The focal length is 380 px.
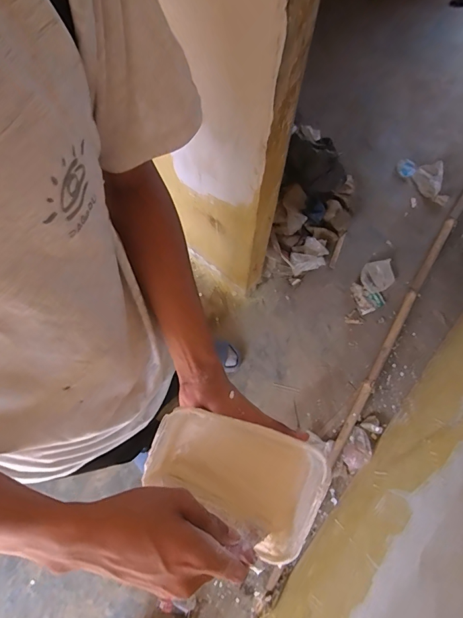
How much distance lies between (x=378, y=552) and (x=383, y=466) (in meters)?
0.321

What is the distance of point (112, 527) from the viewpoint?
0.285m

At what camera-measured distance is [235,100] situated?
0.648 meters

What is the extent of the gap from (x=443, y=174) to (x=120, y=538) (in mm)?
1819

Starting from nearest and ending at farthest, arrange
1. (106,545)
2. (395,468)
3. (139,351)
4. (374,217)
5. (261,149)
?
(106,545) → (139,351) → (261,149) → (395,468) → (374,217)

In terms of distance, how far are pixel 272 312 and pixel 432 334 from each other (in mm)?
632

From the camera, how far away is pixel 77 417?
386mm

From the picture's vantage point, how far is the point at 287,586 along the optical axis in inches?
46.28

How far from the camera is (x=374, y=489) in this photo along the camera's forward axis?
114.0 centimetres

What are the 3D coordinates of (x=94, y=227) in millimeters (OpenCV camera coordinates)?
(-109, -65, 299)

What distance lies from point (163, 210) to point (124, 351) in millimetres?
164

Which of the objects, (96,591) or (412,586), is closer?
(412,586)

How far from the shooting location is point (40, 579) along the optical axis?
129.5cm

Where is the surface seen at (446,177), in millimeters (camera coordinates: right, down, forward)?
(939, -574, 1649)

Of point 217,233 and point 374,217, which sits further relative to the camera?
point 374,217

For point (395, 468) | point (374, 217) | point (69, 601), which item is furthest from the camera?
point (374, 217)

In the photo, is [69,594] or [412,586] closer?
[412,586]

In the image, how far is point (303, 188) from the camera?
4.877 ft

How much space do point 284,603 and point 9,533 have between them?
3.813ft

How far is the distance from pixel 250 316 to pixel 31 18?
1362 millimetres

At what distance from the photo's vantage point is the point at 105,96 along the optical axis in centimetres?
27.2

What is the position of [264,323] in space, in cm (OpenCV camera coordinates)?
(13.2, 5.7, 151.6)

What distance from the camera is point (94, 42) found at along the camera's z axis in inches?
9.12
